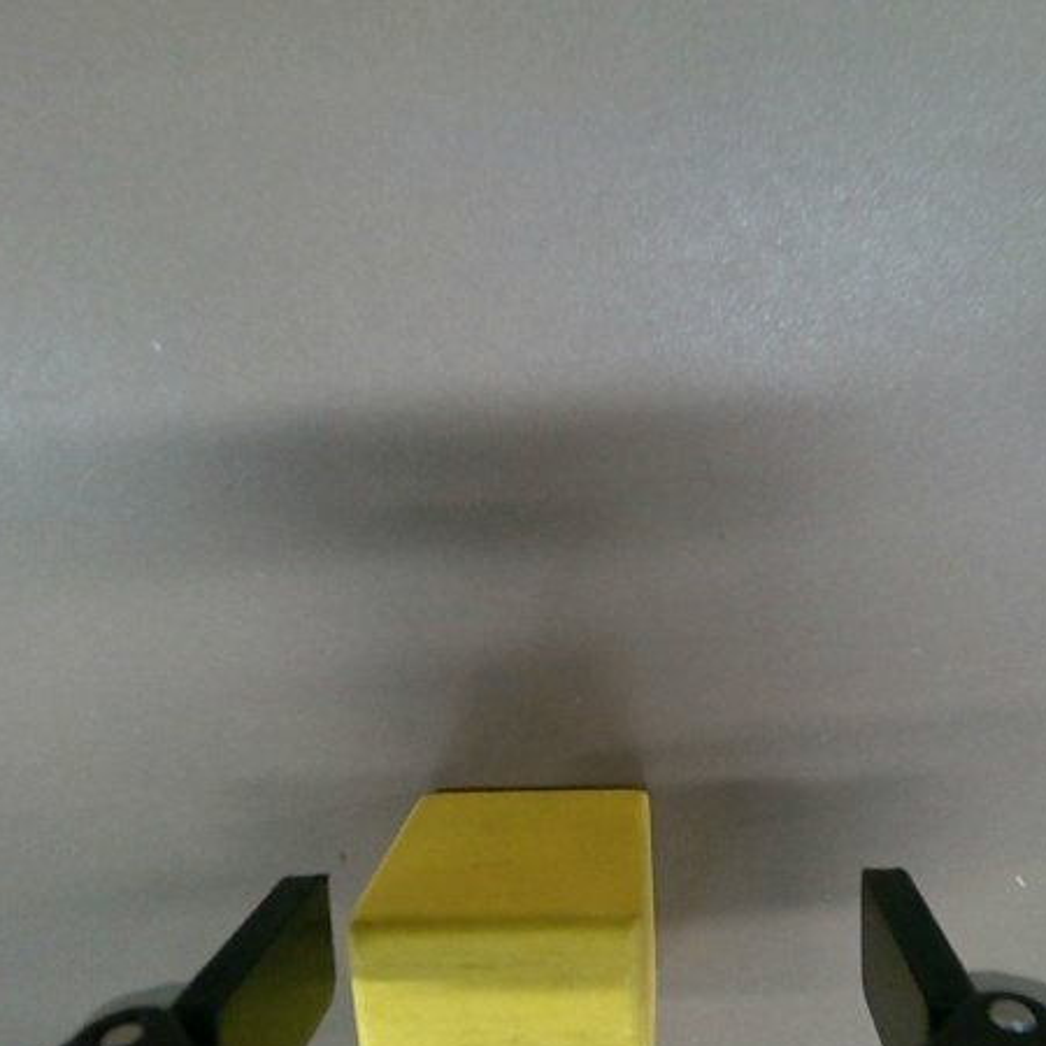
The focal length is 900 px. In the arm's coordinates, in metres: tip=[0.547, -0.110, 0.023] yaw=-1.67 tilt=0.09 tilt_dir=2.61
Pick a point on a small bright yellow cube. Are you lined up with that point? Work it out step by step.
Small bright yellow cube: pixel (512, 949)
Spot straight below the gripper: (597, 888)
Gap right in the image ~ -0.012 m
Gap up in the image ~ 0.001 m
Image right, in the arm's axes = (cos(yaw), sin(yaw)) = (cos(-1.67), sin(-1.67)) = (-0.099, -0.995)
Image up, in the arm's axes = (-sin(yaw), cos(yaw)) = (0.995, -0.099)
Move = gap right * image right + gap up * image up = -0.012 * (-0.099, -0.995) + 0.001 * (0.995, -0.099) = (0.002, 0.012) m
Target = tip + move = (0.547, -0.110) + (0.002, 0.012) = (0.549, -0.098) m
Length of the move = sqrt(0.002**2 + 0.012**2) = 0.012 m
Lined up (within 0.02 m)? 0.012 < 0.02, so yes
